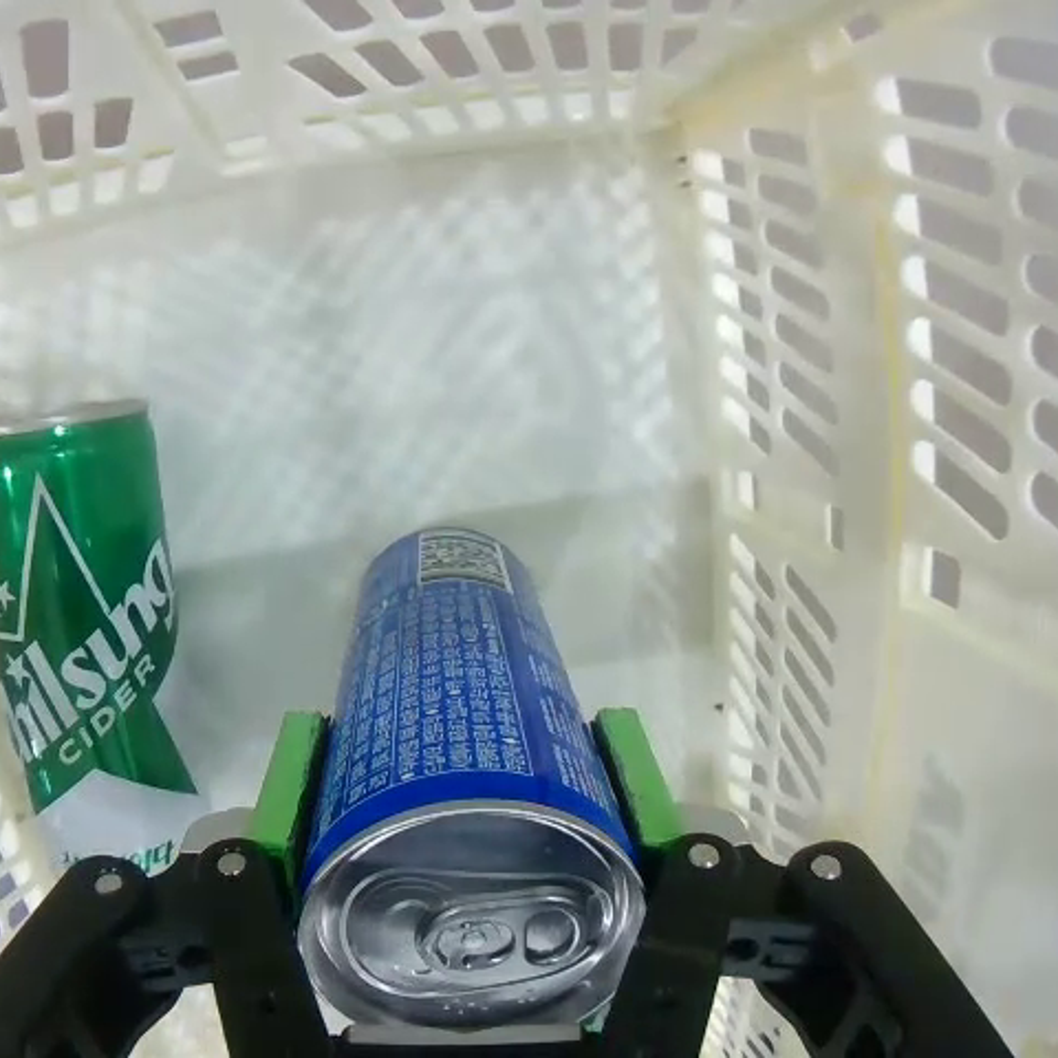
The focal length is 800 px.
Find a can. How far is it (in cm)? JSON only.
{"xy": [472, 882], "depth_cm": 10.1}
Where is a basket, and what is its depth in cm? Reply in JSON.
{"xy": [717, 303], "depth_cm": 20.3}
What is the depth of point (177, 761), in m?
0.201
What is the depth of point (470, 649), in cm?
14.6
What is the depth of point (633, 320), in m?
0.216
